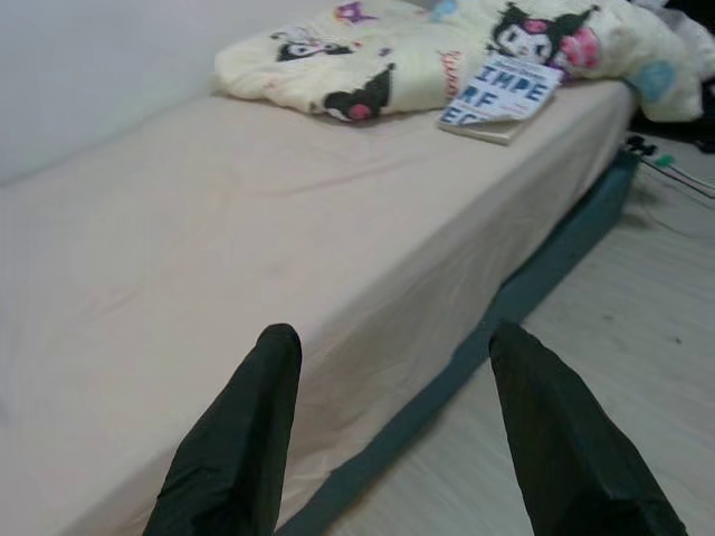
Q: how far away is the surface at (676, 34) from the surface at (396, 86)
A: In the real scene, the surface at (396, 86) and the surface at (676, 34) are separated by 58.9 centimetres, point to point.
Q: Estimate how far from the lens the surface at (250, 409) is.
A: Measured from the camera, the surface at (250, 409) is 7.3 centimetres away.
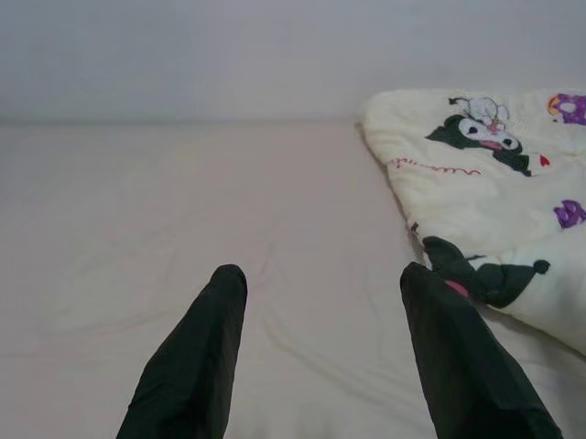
Q: how far away is the surface at (264, 80) from the surface at (225, 242)
A: In the real scene, the surface at (225, 242) and the surface at (264, 80) are separated by 42.5 centimetres, point to point.
Q: Estimate how far from the lens the surface at (214, 93) is.
A: Measured from the camera, the surface at (214, 93) is 84.4 centimetres away.
